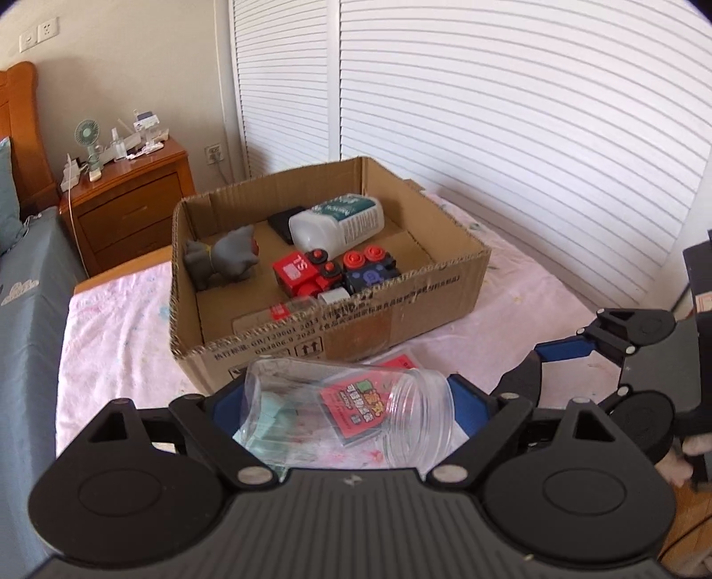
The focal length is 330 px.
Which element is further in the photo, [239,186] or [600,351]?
[239,186]

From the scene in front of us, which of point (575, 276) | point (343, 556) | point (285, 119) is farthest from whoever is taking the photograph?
point (285, 119)

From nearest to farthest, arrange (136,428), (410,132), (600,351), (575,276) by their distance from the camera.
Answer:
(136,428) → (600,351) → (575,276) → (410,132)

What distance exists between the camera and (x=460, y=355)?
27.7 centimetres

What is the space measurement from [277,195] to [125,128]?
1146 mm

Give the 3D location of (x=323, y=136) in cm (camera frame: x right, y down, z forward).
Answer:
(-8.3, -45.6, 85.4)

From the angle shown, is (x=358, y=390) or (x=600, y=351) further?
(x=600, y=351)

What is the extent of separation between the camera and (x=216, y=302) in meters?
0.300

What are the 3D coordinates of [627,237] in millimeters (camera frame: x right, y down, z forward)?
(394, -89, 351)

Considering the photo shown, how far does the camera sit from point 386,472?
0.061m

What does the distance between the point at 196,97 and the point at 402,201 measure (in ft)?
4.200

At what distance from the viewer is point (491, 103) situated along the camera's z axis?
16.96 inches

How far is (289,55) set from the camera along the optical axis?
0.781m

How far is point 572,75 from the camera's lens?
0.989ft

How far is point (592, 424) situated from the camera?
0.237ft

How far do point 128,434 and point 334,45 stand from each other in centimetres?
82.3

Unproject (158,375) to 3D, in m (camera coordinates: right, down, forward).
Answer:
(-0.178, 0.070, 0.260)

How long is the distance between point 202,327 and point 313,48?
0.795m

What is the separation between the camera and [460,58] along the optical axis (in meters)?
0.423

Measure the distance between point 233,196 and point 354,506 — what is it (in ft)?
1.282

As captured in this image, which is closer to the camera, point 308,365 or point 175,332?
point 308,365

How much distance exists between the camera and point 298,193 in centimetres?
41.1

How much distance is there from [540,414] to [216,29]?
1.574m
